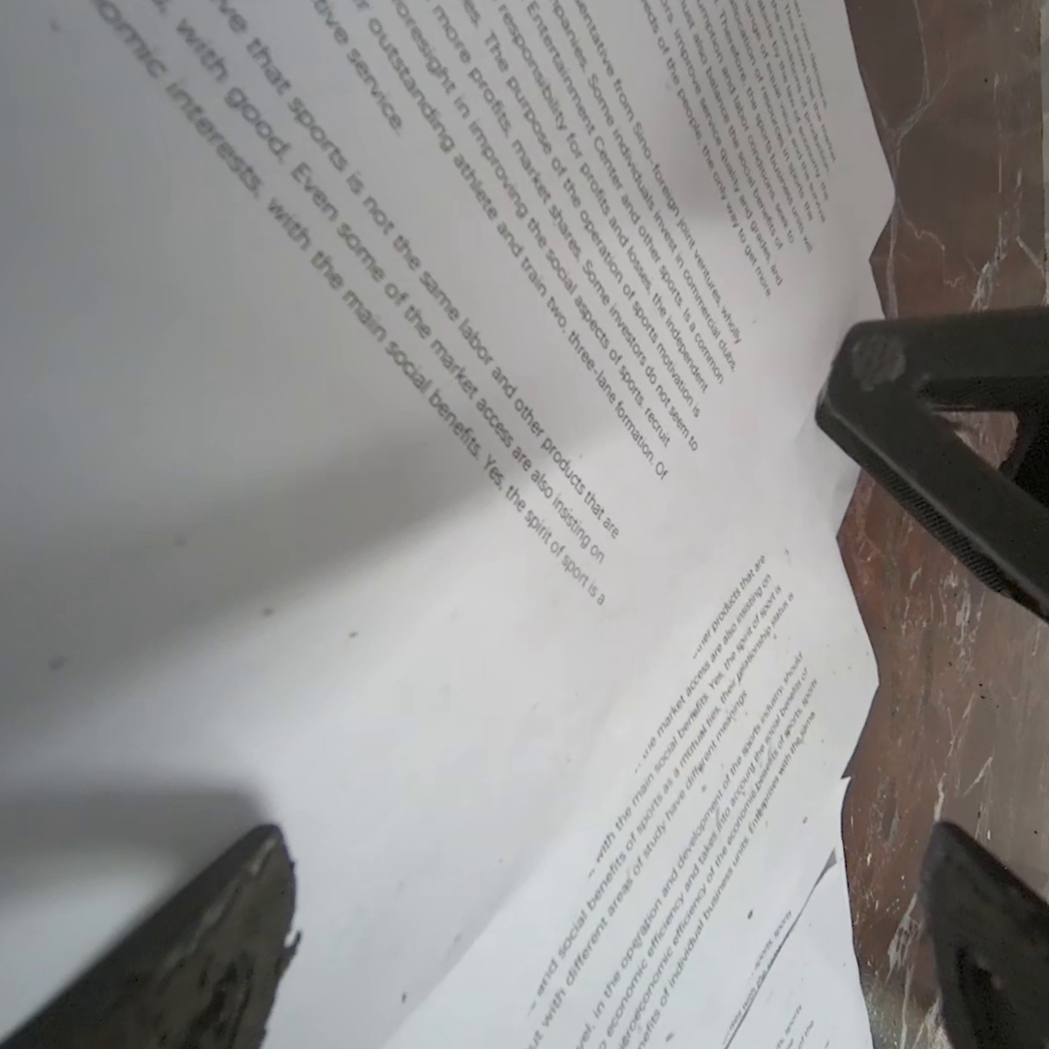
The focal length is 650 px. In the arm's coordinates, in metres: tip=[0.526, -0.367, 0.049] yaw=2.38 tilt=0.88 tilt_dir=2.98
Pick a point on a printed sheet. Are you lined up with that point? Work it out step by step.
Printed sheet: pixel (280, 314)
Spot straight below the gripper: (459, 784)
Gap right in the image: about -0.031 m
Gap up in the image: about 0.074 m
Image right, in the arm's axes = (cos(yaw), sin(yaw)) = (cos(2.38), sin(2.38)) = (-0.724, 0.690)
Image up, in the arm's axes = (-sin(yaw), cos(yaw)) = (-0.690, -0.724)
Move = gap right * image right + gap up * image up = -0.031 * (-0.724, 0.690) + 0.074 * (-0.690, -0.724) = (-0.029, -0.075) m
Target = tip + move = (0.526, -0.367) + (-0.029, -0.075) = (0.497, -0.442) m
Distance to move = sqrt((-0.029)^2 + (-0.075)^2) = 0.080 m
Lined up (within 0.02 m)? 0.080 >= 0.02, so no
